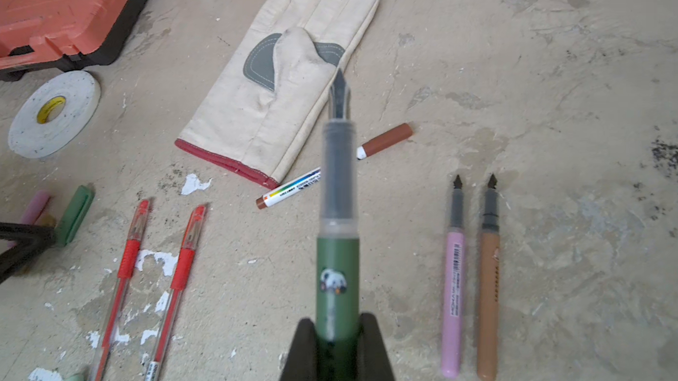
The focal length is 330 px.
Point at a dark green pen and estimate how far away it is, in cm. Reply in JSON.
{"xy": [336, 266], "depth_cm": 8.4}
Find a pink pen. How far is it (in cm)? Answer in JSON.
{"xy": [453, 281], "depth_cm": 20.8}
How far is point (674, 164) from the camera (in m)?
0.218
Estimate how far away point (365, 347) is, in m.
0.077
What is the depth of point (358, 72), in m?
0.326
